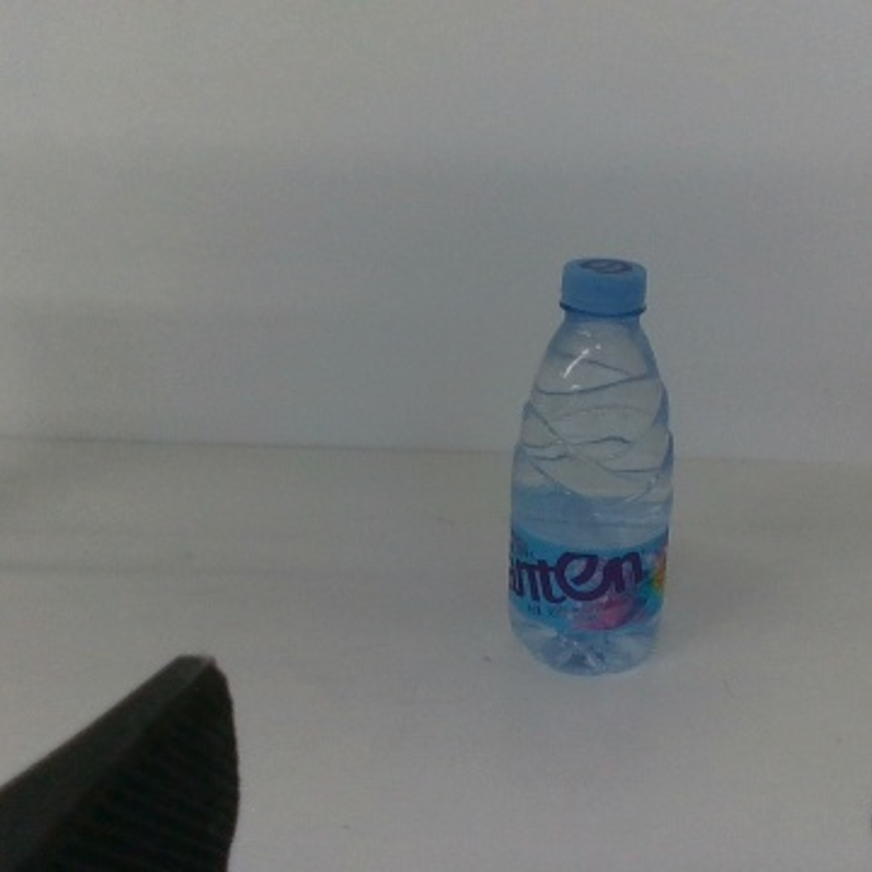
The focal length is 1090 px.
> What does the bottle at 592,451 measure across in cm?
6.4 cm
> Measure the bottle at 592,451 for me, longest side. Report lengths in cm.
16.9 cm
